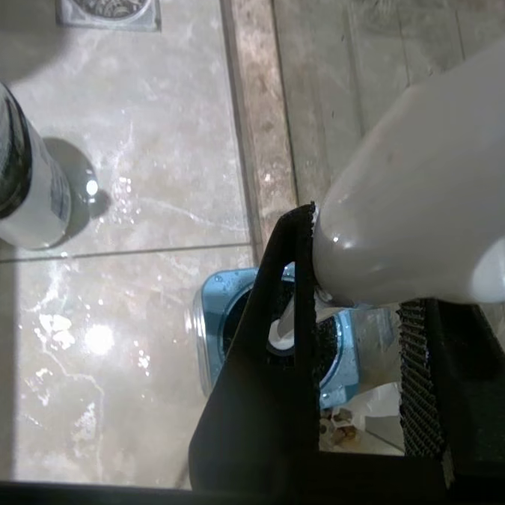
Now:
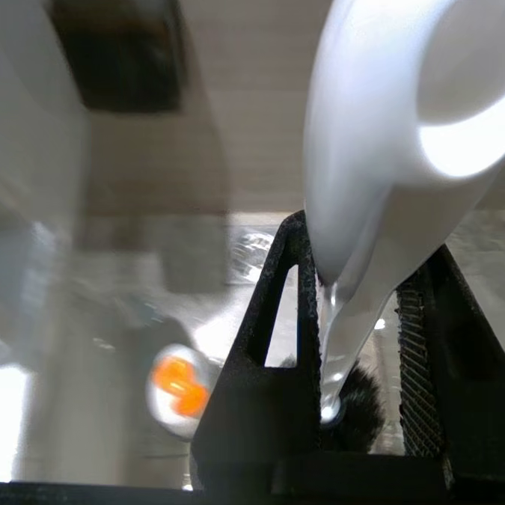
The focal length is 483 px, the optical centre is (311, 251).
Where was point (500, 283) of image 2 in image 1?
[442, 55]
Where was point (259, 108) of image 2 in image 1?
out of view
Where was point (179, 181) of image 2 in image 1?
out of view
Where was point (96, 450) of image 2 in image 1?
out of view
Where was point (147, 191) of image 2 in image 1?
out of view
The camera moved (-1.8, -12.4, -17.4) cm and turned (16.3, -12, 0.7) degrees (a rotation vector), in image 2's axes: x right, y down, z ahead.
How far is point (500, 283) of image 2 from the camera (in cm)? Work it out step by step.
Match in image 1: (442, 55)
Lens distortion: small
With the camera's turn undone = (442, 55) rotated by (-16.3, 12, -0.7) degrees = (543, 191)
Shift in y = 191 − 283 = -92 px
Pixels from centre = 191 − 251 = -60 px
Depth = (focal length × move down − pixels from centre × move ahead) / shift = (483 × (-12.4) − (-60) × (-17.4)) / (-92) = (-5989.2 − 1044) / (-92) = -7033.2 / (-92) = 76.4 cm
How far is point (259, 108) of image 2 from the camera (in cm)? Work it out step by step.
Match in image 1: out of view, so can't triangulate
Depth by eye ≈ 55.8 cm
